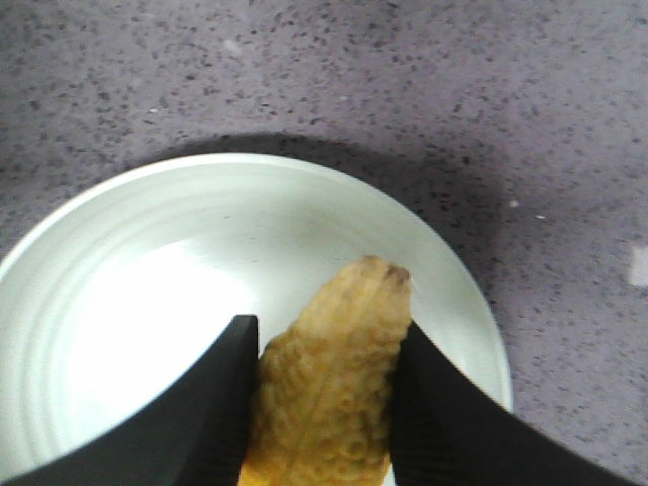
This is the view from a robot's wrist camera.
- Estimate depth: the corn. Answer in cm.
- 8.8 cm
